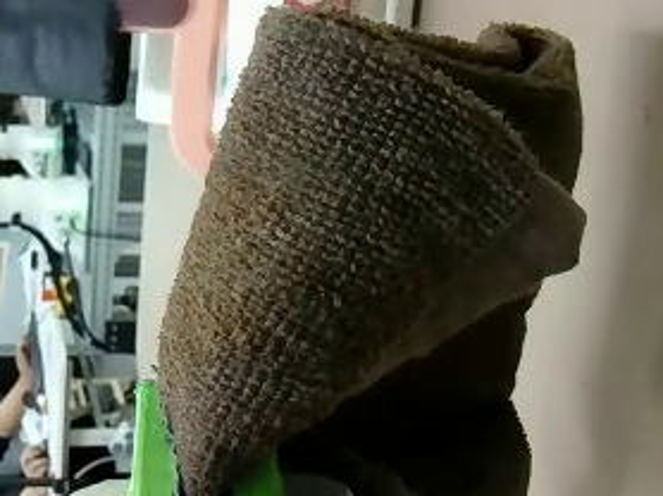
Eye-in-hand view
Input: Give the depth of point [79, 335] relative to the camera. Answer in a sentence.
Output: The z-distance from the camera to point [79, 335] is 2207 mm.
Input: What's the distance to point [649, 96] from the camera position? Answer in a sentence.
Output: Point [649, 96] is at a depth of 216 mm.
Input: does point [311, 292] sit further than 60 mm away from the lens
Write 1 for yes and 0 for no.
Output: 1
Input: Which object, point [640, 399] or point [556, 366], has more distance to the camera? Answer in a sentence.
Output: As for point [640, 399] and point [556, 366], the farther away is point [556, 366].
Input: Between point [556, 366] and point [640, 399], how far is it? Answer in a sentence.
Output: The distance separating point [640, 399] and point [556, 366] is roughly 38 mm.
